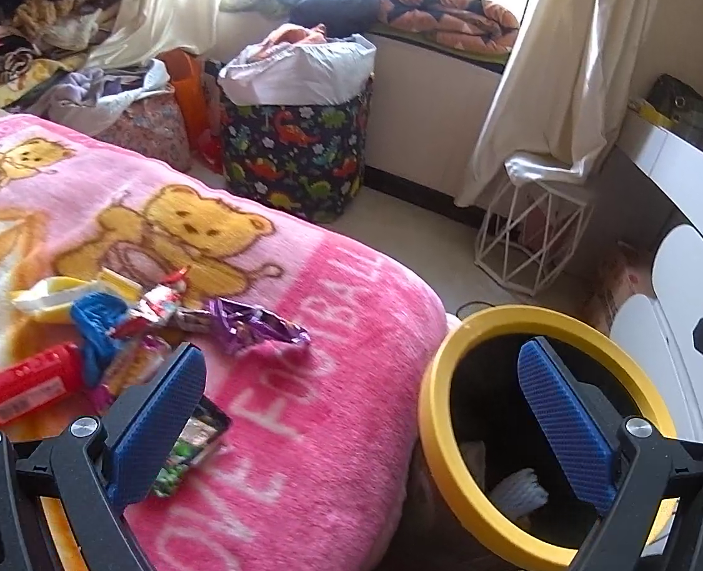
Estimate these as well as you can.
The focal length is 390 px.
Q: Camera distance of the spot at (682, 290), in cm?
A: 55.9cm
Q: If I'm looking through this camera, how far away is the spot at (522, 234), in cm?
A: 147.5cm
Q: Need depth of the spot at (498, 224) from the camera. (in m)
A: 1.377m
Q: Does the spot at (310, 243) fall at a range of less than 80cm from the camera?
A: Yes
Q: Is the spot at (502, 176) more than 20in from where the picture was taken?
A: Yes
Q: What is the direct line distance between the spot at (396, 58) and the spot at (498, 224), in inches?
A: 29.4in
